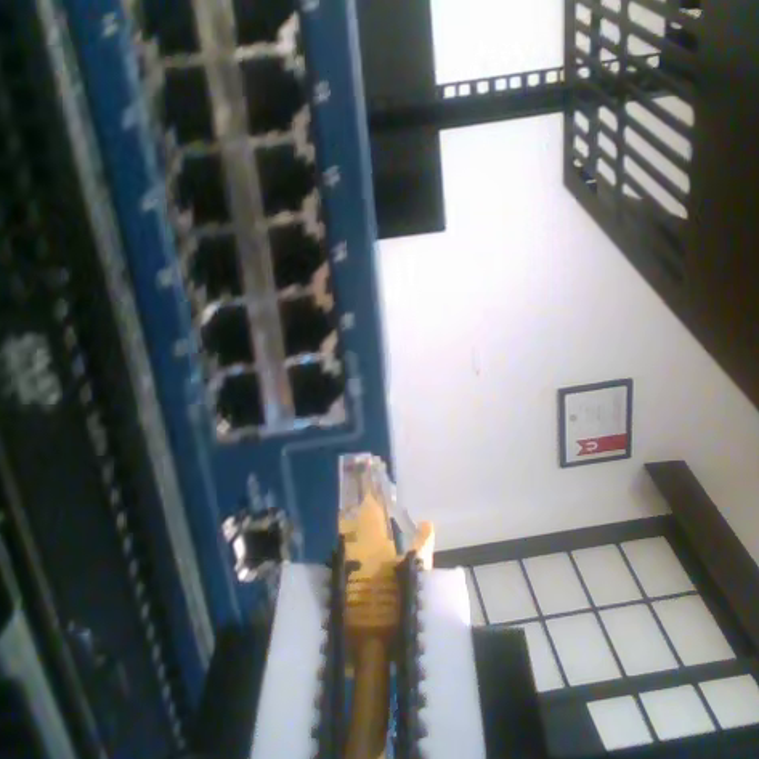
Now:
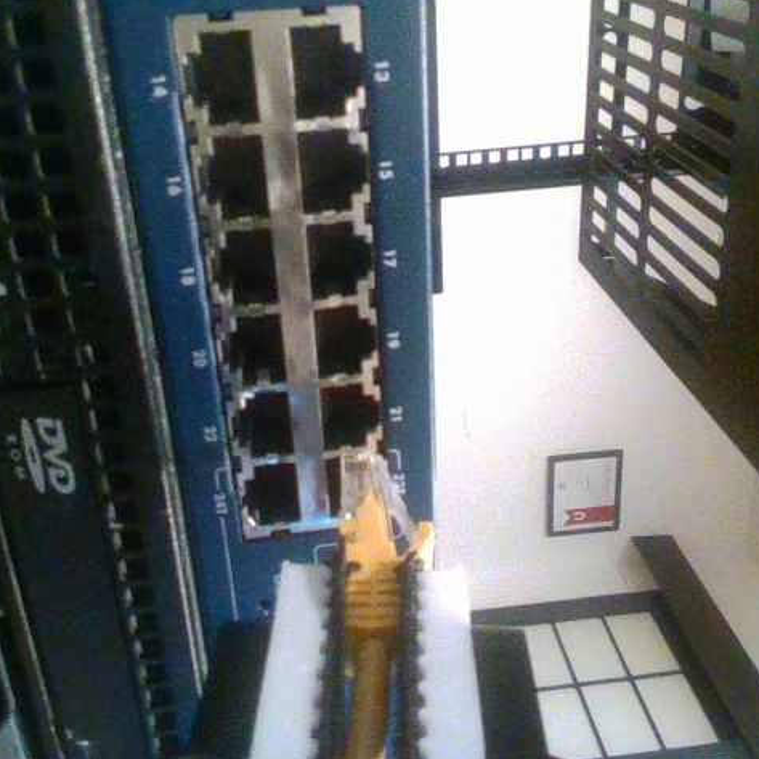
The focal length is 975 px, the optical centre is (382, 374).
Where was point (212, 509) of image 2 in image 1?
[187, 417]
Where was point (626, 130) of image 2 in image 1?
[604, 54]
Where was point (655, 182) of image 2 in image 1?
[630, 103]
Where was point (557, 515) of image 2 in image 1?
[569, 446]
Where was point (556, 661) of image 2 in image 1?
[573, 588]
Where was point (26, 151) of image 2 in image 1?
out of view
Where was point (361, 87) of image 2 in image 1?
[295, 12]
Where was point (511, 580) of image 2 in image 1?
[525, 511]
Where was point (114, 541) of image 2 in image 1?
[99, 447]
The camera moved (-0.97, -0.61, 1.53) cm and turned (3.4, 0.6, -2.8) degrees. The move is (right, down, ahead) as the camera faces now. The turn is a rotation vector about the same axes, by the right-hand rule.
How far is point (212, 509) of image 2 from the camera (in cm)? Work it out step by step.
Match in image 1: (187, 417)
Lens distortion: small
Without the rotation = (187, 417) rotated by (-3.4, -0.6, 2.8) degrees = (172, 465)
Parallax in y = 465 - 509 = -44 px
Pixels from centre = 465 - 374 = 91 px
Depth = (focal length * move down - pixels from centre * move ahead) / parallax = (975 * (-0.61) - 91 * 1.53) / (-44) = (-594.75 - 139.23) / (-44) = -733.98 / (-44) = 16.7 cm
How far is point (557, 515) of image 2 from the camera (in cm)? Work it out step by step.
Match in image 1: (569, 446)
Lens distortion: small
Without the rotation = (569, 446) rotated by (-3.4, -0.6, 2.8) degrees = (554, 513)
Parallax in x = 554 - 557 = -3 px, too small to triangulate
Estimated depth: about 391.4 cm
